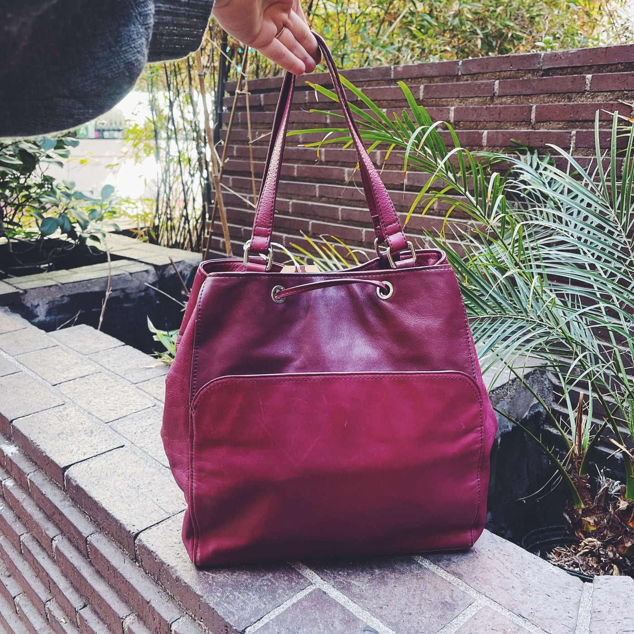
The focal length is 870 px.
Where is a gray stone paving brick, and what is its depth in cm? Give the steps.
Position in the image: (124, 493)
Edges: (66, 476), (181, 509)
Size in the image = √((181 - 66)² + (509 - 476)²) = 120 px
True size ≈ 14.8 cm
Depth = focal length × true size / size in the image = 870 × 14.8 / 120 = 107.3 cm
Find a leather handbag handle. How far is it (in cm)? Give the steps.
Position in the image: (366, 170)
Edges: (286, 73), (391, 263)
Size in the image = √((391 - 286)² + (263 - 73)²) = 217 px
True size ≈ 22.9 cm
Depth = focal length × true size / size in the image = 870 × 22.9 / 217 = 91.8 cm
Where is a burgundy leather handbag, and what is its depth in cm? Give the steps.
Position in the image: (329, 398)
Edges: (317, 36), (329, 553)
Size in the image = √((329 - 317)² + (553 - 36)²) = 517 px
True size ≈ 52.2 cm
Depth = focal length × true size / size in the image = 870 × 52.2 / 517 = 87.8 cm
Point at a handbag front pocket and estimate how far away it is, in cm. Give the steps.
Position in the image: (334, 466)
Edges: (192, 476), (482, 453)
Size in the image = √((482 - 192)² + (476 - 453)²) = 291 px
True size ≈ 29.0 cm
Depth = focal length × true size / size in the image = 870 × 29.0 / 291 = 86.7 cm
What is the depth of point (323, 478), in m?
0.858
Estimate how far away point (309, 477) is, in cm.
85.7
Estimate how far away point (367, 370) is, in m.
0.870
